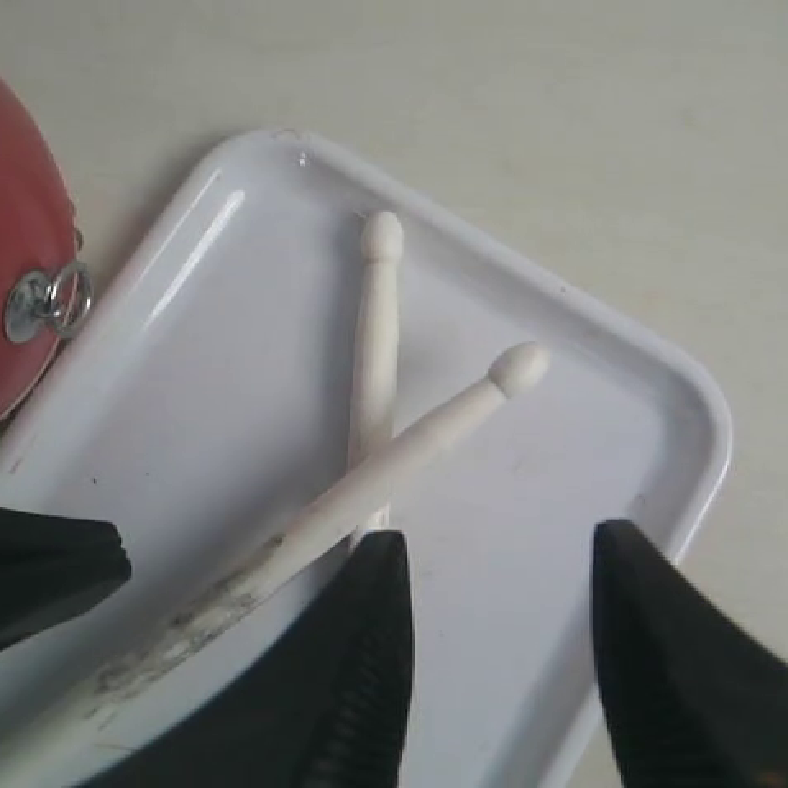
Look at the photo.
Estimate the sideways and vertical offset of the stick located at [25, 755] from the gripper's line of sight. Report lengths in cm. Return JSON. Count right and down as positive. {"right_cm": -13.7, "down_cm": 12.3}
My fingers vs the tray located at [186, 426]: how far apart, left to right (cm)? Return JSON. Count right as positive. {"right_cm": -9.6}
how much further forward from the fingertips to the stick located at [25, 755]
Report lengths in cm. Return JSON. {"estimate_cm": 8.6}
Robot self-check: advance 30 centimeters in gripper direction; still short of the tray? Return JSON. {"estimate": false}
